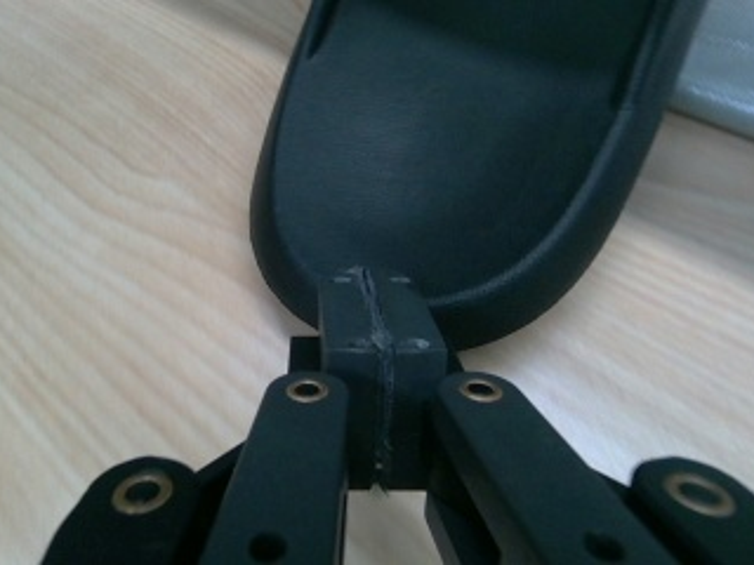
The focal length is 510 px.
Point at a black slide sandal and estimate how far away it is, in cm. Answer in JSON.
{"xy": [470, 109], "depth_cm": 12.9}
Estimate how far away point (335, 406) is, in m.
0.068
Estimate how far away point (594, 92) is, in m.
0.114
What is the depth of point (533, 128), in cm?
11.9
